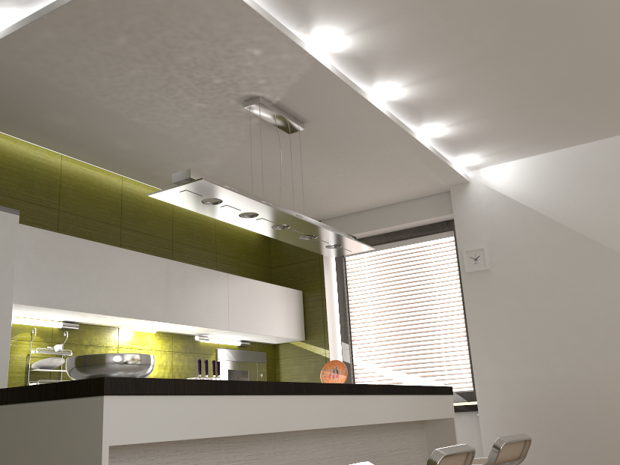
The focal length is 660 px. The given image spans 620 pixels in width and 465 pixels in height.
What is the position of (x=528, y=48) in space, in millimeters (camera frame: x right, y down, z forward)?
(1129, -952, 3434)

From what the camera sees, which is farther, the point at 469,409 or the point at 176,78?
the point at 469,409

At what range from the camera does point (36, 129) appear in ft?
12.5

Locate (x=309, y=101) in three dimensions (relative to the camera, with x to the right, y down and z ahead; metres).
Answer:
(0.00, -0.73, 3.67)

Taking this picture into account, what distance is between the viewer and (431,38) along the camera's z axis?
10.8ft

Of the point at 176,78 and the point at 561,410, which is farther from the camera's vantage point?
the point at 561,410

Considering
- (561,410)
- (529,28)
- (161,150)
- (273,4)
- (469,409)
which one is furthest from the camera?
(469,409)

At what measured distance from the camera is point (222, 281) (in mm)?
4924

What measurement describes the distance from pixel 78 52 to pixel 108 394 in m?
1.78

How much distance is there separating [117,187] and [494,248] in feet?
9.11

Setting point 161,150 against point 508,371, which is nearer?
point 161,150

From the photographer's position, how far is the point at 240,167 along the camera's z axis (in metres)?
4.57

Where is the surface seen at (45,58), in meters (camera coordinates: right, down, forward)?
(-1.24, -0.82, 3.07)

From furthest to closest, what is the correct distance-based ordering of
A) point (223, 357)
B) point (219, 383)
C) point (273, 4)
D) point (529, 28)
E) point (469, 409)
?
point (223, 357) > point (469, 409) > point (529, 28) > point (273, 4) > point (219, 383)

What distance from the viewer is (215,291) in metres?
4.83

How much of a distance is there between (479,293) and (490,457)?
203cm

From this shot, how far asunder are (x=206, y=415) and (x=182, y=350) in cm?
267

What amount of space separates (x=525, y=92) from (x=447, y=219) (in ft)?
5.53

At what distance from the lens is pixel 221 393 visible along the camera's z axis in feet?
7.85

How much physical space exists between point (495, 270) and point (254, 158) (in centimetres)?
197

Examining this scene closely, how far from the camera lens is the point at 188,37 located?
2983 millimetres

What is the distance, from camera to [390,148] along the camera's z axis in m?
4.41

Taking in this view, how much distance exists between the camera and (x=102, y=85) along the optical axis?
3359mm
